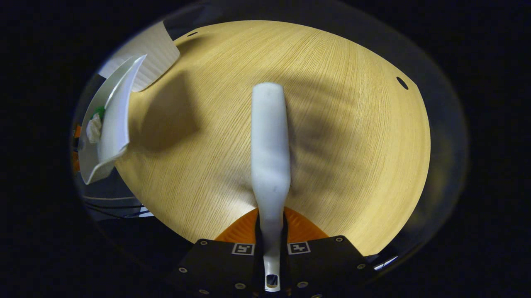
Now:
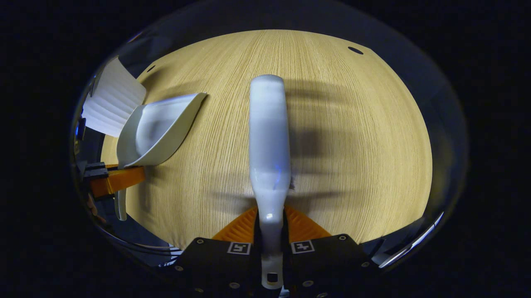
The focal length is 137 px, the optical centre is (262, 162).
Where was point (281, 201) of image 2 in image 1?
moved
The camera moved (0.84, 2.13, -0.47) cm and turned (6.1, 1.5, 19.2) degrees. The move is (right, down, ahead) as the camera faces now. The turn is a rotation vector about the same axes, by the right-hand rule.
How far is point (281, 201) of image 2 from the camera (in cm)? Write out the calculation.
Match in image 1: it moved, so can't triangulate
Depth ≈ 9.7 cm
